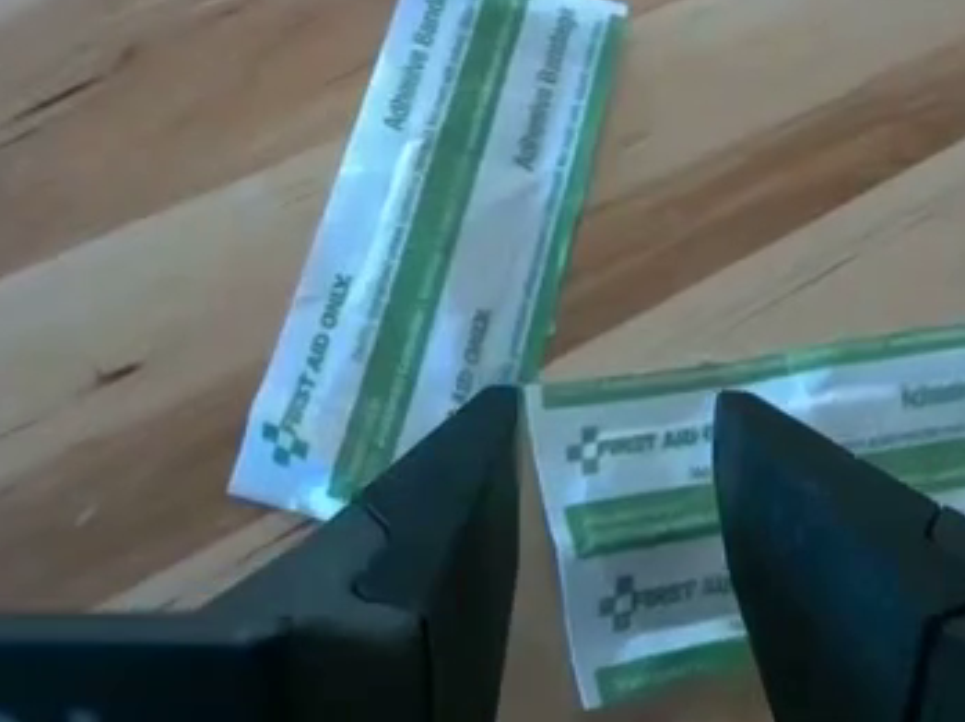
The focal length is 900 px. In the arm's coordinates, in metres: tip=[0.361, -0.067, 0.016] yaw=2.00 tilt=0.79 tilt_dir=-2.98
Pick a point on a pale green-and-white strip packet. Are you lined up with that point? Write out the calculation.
Pale green-and-white strip packet: pixel (424, 302)
Going straight down, the gripper lands at: (597, 462)
Offset right in the picture ≈ -0.025 m
Offset up in the picture ≈ 0.022 m
Picture right, in the arm's axes = (cos(yaw), sin(yaw)) = (cos(2.00), sin(2.00)) = (-0.416, 0.909)
Picture up, in the arm's axes = (-sin(yaw), cos(yaw)) = (-0.909, -0.416)
Move = offset right * picture right + offset up * picture up = -0.025 * (-0.416, 0.909) + 0.022 * (-0.909, -0.416) = (-0.010, -0.032) m
Goal = tip + move = (0.361, -0.067) + (-0.010, -0.032) = (0.351, -0.099) m
Length of the move = sqrt((-0.010)^2 + (-0.032)^2) = 0.034 m
Lined up (within 0.02 m)? 0.034 >= 0.02, so no
